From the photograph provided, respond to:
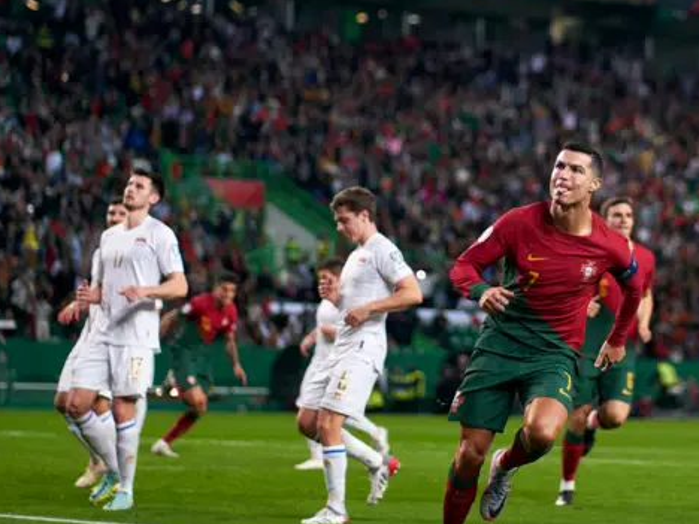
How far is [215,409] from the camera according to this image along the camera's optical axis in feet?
117

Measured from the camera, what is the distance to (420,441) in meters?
25.7

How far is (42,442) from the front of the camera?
74.8 ft

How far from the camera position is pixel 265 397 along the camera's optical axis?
3607 centimetres

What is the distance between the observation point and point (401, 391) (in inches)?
1465

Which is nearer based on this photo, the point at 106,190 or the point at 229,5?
the point at 106,190

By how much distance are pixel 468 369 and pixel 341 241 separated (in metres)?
31.7

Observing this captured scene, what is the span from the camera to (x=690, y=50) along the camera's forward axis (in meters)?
65.5

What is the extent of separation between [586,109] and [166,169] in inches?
712

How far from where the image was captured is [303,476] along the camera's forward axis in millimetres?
17862

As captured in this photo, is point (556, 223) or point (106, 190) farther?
point (106, 190)

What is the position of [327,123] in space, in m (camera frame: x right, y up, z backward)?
(-0.57, 3.67, -46.31)

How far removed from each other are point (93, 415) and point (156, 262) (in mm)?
1325

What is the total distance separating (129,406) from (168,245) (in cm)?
129

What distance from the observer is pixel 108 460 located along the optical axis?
45.8 feet

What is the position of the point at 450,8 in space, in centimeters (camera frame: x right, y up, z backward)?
(343, 863, -5964)

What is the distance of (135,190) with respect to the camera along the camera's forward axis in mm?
13526

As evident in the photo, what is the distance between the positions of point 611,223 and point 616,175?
1414 inches

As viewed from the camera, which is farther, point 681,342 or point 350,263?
point 681,342

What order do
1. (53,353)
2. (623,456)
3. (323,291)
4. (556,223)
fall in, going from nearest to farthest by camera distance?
(556,223), (323,291), (623,456), (53,353)

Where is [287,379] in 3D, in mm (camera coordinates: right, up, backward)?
(-1271, -2420, -35937)

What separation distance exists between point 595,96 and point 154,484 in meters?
40.9

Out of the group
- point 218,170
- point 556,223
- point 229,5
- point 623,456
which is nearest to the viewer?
point 556,223
